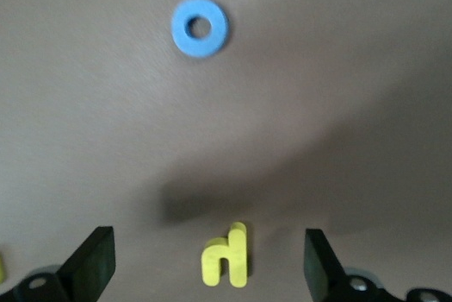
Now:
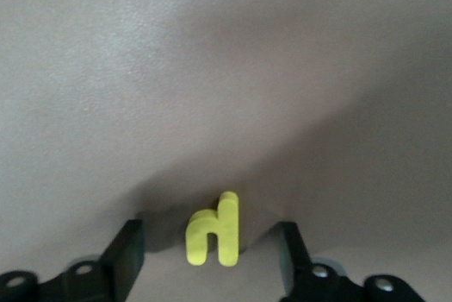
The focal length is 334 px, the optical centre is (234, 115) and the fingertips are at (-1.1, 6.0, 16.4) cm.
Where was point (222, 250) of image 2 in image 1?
[233, 273]
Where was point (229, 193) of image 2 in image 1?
[238, 223]
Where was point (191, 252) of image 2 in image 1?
[206, 274]
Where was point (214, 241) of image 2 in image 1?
[226, 265]
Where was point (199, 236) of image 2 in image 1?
[213, 261]
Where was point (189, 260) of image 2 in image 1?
[205, 281]
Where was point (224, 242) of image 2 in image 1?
[234, 266]
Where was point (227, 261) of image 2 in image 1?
[238, 283]
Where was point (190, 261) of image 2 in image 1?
[206, 282]
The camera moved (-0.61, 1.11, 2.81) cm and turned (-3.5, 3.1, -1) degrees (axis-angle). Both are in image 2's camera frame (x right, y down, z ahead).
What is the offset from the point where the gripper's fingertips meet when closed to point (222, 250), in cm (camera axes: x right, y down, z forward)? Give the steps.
In image 1: (233, 273)
Lens distortion: small
Corrected for the turn = (233, 273) rotated by (3.5, -3.1, 1) degrees = (213, 249)
Shift in x = 213 - 222 = -9 px, too small to triangulate
Depth by eye ≈ 14.6 cm
Right of the camera = (x - centre x) * depth / focal length = (222 - 234) * 14.6 / 334 = -0.5 cm
Down from the camera = (y - centre y) * depth / focal length = (250 - 115) * 14.6 / 334 = 5.9 cm
Offset = (right, down, depth) - fingertips = (-0.5, 5.9, 14.6) - (-1.1, 6.0, 16.4) = (0.6, -0.1, -1.8) cm
If I closed now, would that point be between the fingertips? yes
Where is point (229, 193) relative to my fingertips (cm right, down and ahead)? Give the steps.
In image 1: (238, 223)
Lens distortion: small
Corrected for the turn = (238, 223) rotated by (3.5, -3.1, 1) degrees = (218, 201)
Shift in x = 218 - 229 = -11 px
Pixels from centre = 218 - 234 = -16 px
Depth = (focal length * move right - pixels from centre * move ahead) / shift = (334 * (-0.61) - (-16) * 2.81) / (-11) = (-203.74 - (-44.96)) / (-11) = -158.78 / (-11) = 14.4 cm
Right of the camera = (x - centre x) * depth / focal length = (229 - 234) * 14.4 / 334 = -0.2 cm
Down from the camera = (y - centre y) * depth / focal length = (193 - 115) * 14.4 / 334 = 3.4 cm
Offset = (right, down, depth) - fingertips = (-0.2, 3.4, 14.4) - (-1.1, 6.0, 16.4) = (0.9, -2.6, -2.0) cm
If I closed now, would that point be between the fingertips? no
